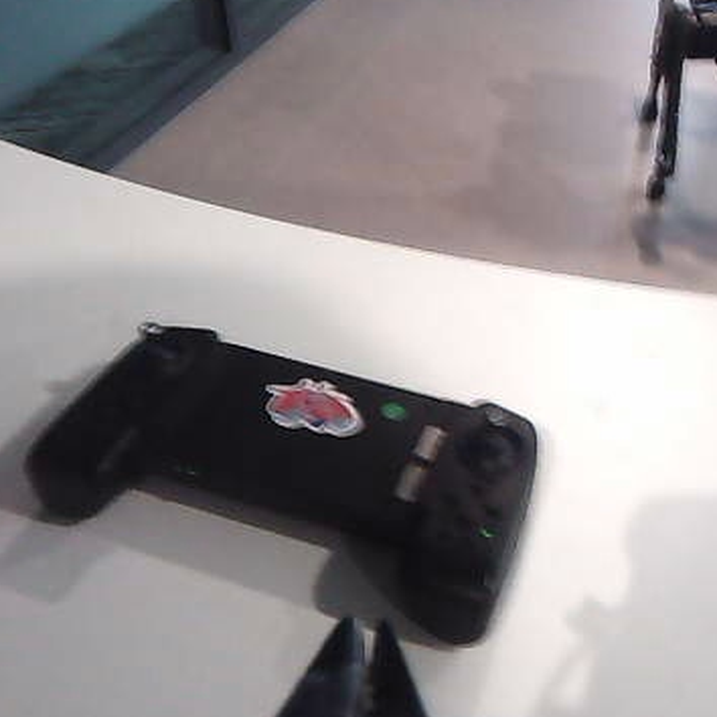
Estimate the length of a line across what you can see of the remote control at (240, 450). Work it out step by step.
Physical span ≈ 20.8 cm
Endpoints: (77, 398), (519, 539)
Span in the image = √((519 - 77)² + (539 - 398)²) = 464 px
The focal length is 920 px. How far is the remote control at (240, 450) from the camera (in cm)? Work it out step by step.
Distance = focal length · physical span / span in the image = 920 · 20.8 / 464 = 41.2 cm
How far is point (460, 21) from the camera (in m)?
2.728
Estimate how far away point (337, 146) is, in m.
2.114
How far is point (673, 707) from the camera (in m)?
0.356
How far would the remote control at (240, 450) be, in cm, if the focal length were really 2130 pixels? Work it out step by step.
Distance = focal length · physical span / span in the image = 2130 · 20.8 / 464 = 95.5 cm
